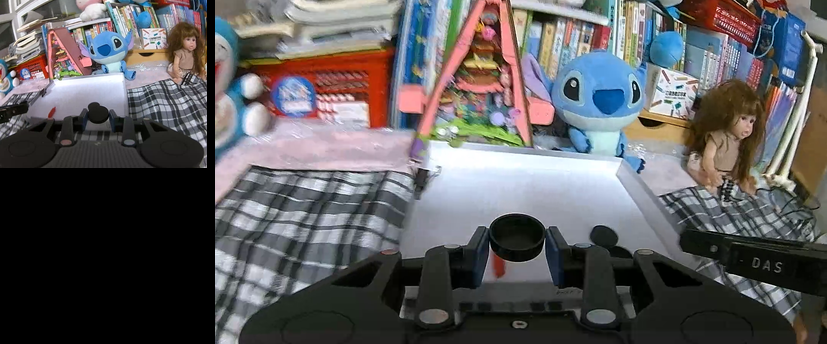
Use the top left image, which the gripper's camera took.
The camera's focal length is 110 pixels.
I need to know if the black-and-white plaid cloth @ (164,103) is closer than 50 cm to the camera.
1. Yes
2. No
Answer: 1. Yes
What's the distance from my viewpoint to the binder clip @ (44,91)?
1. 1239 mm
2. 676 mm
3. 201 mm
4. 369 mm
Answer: 4. 369 mm
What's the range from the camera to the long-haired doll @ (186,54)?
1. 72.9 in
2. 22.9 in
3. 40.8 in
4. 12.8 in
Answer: 4. 12.8 in
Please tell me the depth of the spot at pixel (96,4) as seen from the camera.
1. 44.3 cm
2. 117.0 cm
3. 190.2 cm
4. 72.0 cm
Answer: 1. 44.3 cm
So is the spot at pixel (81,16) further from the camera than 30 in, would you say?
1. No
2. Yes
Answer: 1. No
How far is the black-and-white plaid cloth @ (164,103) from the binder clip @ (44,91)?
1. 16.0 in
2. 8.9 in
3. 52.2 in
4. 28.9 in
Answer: 1. 16.0 in
